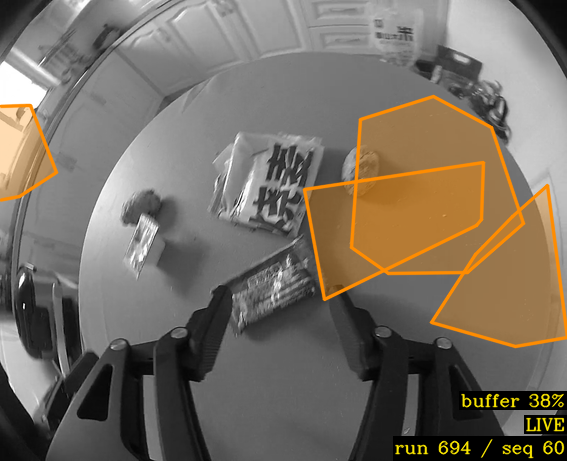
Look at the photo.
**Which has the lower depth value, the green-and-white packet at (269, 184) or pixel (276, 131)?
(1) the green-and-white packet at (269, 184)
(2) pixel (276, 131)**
1

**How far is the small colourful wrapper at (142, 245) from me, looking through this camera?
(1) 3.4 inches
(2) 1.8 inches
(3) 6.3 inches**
3

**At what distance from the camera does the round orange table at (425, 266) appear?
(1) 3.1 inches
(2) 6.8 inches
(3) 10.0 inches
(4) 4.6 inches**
4

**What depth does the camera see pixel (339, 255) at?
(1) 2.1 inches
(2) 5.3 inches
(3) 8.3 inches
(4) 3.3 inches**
2

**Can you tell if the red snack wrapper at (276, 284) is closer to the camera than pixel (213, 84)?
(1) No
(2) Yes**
2

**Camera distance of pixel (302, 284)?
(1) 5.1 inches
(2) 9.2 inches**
1

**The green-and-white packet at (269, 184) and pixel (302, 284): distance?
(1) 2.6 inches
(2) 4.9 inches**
1

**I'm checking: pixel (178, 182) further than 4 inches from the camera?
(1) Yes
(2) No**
1

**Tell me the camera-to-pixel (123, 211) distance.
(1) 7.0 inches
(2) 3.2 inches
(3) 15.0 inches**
1

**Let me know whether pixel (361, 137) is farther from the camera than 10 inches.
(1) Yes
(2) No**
2

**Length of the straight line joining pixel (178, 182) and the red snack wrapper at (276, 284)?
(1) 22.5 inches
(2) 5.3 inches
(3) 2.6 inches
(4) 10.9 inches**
2

